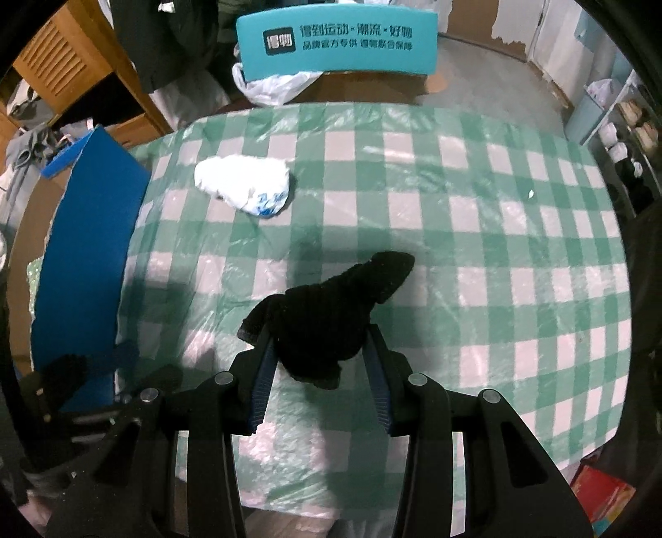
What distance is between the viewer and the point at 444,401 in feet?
0.20

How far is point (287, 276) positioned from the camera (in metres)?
0.22

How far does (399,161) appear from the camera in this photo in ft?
0.76

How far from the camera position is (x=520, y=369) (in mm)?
166

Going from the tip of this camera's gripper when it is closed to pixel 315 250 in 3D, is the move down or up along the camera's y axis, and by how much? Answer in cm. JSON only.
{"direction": "up", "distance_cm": 5.2}

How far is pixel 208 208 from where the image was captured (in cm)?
23.3

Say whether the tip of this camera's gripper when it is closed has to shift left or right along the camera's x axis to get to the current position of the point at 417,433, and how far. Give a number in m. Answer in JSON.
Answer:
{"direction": "right", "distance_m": 0.024}

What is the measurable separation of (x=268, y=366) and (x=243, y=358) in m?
0.01

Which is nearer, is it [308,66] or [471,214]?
[471,214]

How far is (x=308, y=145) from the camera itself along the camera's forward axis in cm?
24.3

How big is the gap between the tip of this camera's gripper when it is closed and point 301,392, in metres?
0.09

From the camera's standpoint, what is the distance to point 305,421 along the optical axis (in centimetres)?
17.7

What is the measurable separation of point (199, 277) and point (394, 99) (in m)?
0.50

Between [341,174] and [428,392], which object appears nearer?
[428,392]

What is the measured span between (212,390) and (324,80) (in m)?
0.49

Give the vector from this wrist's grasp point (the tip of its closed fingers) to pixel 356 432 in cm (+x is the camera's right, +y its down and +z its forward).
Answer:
(2.7, 9.2, 4.0)

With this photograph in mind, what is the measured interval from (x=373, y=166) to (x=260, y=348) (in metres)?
0.20

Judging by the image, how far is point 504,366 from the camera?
17.1 cm

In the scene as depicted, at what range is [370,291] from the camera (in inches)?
4.33

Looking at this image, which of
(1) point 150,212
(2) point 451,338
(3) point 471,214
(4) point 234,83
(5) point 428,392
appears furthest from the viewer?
(4) point 234,83

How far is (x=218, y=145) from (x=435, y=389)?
0.30 metres

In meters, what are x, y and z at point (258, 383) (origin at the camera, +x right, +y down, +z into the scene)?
(-0.020, 0.038, 0.077)

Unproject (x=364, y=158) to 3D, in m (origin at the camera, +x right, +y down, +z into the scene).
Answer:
(0.044, -0.109, 0.235)

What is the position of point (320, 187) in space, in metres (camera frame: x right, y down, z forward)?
(0.000, -0.076, 0.235)

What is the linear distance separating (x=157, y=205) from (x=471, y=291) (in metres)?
0.33

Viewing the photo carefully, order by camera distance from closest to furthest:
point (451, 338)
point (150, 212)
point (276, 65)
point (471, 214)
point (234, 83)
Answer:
1. point (451, 338)
2. point (471, 214)
3. point (150, 212)
4. point (276, 65)
5. point (234, 83)

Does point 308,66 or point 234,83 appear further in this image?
point 234,83
